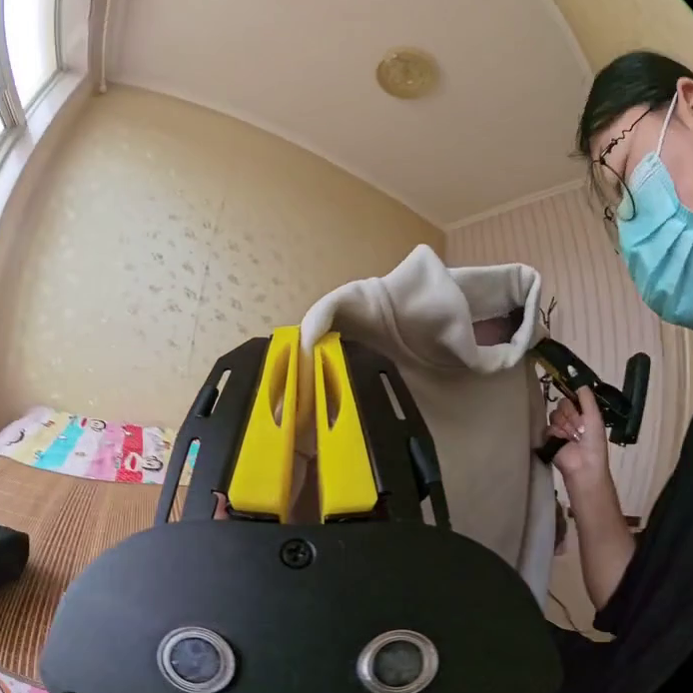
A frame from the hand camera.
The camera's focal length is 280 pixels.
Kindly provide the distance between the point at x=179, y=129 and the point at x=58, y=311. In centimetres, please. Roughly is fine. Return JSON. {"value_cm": 185}
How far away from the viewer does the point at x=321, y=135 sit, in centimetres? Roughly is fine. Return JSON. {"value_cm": 238}
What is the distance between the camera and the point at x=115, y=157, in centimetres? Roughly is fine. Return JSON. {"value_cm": 144}
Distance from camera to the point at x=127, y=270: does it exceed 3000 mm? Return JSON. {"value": false}
